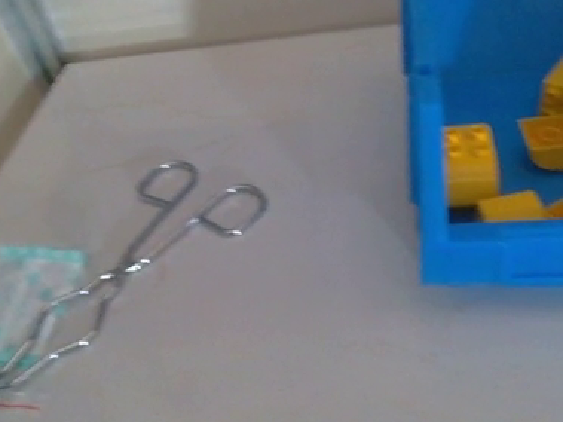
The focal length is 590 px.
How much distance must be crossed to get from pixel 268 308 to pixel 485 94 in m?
0.242

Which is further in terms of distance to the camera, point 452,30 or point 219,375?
point 452,30

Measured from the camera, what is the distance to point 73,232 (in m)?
0.427

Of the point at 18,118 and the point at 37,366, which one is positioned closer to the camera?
the point at 37,366

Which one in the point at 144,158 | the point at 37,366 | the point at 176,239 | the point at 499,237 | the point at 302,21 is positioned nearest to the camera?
the point at 499,237

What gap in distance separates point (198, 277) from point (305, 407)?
11.9cm

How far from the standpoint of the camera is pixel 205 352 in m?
0.330

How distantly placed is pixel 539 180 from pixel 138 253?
0.878 ft

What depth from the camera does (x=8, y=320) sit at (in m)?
0.365

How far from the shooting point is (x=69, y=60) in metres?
0.661

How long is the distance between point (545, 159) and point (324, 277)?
157mm

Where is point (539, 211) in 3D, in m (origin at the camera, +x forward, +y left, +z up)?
(0.319, -0.139, -0.001)

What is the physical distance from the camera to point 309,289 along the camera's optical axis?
1.153ft

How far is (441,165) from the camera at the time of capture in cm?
28.1

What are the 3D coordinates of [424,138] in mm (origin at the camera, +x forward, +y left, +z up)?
(280, -67, 33)

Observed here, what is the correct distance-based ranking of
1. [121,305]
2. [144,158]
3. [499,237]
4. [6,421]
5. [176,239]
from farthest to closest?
[144,158]
[176,239]
[121,305]
[6,421]
[499,237]

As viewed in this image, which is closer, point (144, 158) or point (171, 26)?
point (144, 158)

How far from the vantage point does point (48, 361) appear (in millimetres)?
343

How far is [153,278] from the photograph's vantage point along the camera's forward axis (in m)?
0.379

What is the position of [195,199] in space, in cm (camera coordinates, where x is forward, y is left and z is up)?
(43.0, 6.3, 0.7)

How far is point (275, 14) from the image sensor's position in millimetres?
607

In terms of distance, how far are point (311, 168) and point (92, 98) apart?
0.253m
